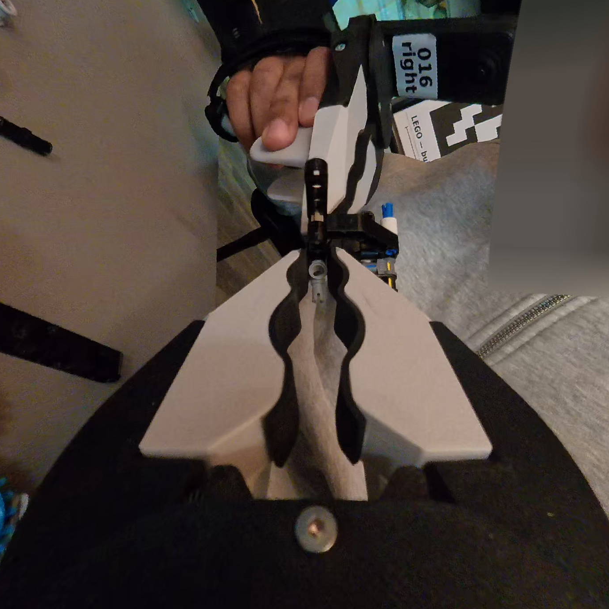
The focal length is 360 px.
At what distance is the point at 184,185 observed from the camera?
0.221 m

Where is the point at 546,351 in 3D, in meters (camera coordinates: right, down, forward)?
(0.167, 0.032, 0.240)

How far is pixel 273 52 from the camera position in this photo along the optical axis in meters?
0.221

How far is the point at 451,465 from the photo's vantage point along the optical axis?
0.063 meters

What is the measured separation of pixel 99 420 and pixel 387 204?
0.137m

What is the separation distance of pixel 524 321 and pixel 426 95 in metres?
0.173

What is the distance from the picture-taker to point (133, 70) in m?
0.215

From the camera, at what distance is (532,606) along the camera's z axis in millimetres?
44

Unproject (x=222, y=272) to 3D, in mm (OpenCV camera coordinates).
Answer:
(-55, -23, 244)

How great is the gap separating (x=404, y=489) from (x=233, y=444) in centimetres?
3.1

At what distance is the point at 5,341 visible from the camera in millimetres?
90

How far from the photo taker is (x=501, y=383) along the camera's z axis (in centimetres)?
7.6

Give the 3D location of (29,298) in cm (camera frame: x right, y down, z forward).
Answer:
(-7.7, -0.2, 10.4)

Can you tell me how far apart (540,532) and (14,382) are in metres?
0.115

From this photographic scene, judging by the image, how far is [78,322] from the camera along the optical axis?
116 mm

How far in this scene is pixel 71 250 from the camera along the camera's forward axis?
0.124m
